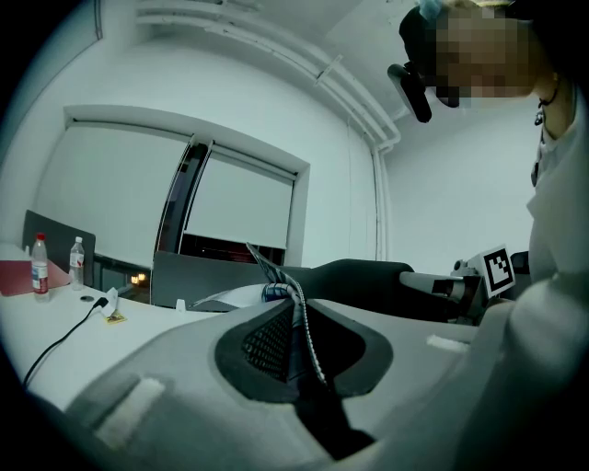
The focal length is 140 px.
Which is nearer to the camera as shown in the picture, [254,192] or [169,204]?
[169,204]

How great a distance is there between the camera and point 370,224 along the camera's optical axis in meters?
1.429

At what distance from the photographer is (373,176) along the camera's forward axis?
1.624 metres

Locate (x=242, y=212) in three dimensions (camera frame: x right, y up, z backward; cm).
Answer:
(-35.3, 13.5, -88.7)

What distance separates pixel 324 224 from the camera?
1.017 metres

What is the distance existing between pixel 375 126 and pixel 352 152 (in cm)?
57.1

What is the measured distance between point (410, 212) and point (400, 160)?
0.807 m

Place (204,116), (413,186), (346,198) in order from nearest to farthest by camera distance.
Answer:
(204,116)
(346,198)
(413,186)

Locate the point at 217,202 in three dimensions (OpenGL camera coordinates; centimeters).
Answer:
(-49.2, 19.2, -80.3)

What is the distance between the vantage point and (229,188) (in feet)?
2.786

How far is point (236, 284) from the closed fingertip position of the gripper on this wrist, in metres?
0.583

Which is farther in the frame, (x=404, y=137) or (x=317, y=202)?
(x=404, y=137)

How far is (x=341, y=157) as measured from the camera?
1.259 m

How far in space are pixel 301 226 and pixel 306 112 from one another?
43.17 inches

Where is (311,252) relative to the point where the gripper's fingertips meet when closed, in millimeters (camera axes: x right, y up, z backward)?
(98, -76, -811)

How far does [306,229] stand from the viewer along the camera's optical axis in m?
0.920

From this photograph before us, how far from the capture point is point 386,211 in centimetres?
157.2

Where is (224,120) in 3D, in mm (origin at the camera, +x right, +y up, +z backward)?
(-439, 690, -662)

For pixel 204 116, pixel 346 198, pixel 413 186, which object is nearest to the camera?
pixel 204 116

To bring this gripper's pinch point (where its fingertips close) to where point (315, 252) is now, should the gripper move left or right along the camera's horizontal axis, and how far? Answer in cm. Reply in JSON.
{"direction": "right", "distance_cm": 12.5}

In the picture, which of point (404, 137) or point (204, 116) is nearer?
point (204, 116)

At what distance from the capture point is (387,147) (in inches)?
65.23

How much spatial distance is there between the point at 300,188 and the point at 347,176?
561mm

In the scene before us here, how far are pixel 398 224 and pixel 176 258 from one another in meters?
2.087

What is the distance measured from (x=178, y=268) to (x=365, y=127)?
7.604 ft

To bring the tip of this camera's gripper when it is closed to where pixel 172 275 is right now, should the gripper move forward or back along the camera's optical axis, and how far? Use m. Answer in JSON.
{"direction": "forward", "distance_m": 0.342}

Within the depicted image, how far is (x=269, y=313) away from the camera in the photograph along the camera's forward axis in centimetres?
8.1
